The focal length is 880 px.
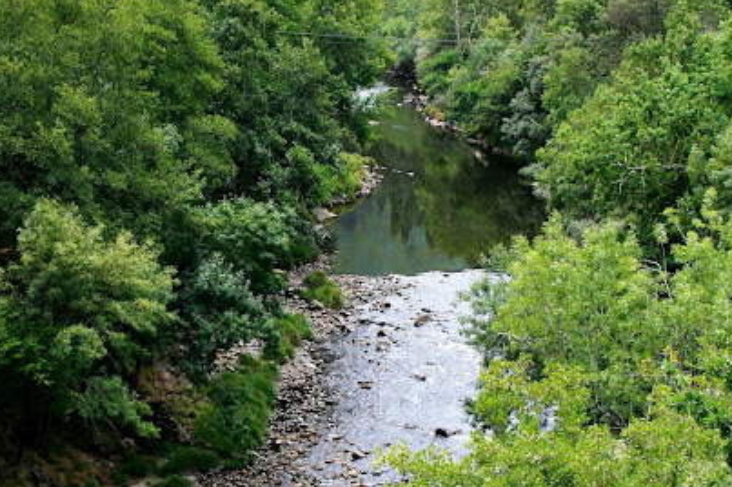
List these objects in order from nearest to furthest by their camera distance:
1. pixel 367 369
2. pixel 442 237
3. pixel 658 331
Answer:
pixel 658 331
pixel 367 369
pixel 442 237

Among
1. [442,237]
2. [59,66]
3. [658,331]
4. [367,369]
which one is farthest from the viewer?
[442,237]

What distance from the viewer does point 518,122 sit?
2546 inches

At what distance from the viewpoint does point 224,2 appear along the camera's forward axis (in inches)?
1706

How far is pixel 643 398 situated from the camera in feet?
73.2

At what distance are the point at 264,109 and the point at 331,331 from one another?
10.9m

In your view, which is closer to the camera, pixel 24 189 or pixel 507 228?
pixel 24 189

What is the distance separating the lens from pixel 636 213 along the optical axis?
3467 centimetres

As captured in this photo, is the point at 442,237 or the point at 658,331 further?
the point at 442,237

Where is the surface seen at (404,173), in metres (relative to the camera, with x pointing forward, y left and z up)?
(65.66, -2.85, 5.21)

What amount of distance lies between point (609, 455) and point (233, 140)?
25.5 m

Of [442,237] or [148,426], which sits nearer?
[148,426]

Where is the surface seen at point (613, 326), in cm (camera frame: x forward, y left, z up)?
(2407, -677, -226)

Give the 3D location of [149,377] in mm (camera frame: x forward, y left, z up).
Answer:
(32985, 8101, -5006)

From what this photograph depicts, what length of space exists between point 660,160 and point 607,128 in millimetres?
2434

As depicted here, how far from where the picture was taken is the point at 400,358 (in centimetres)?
3699

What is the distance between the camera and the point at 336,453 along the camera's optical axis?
30.1 metres

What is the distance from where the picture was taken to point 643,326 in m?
23.5

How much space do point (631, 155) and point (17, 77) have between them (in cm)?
2205

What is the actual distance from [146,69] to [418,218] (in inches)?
1068

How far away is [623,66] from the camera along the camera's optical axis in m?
47.8

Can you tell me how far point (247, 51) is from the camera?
41156mm

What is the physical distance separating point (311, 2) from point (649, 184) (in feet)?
101
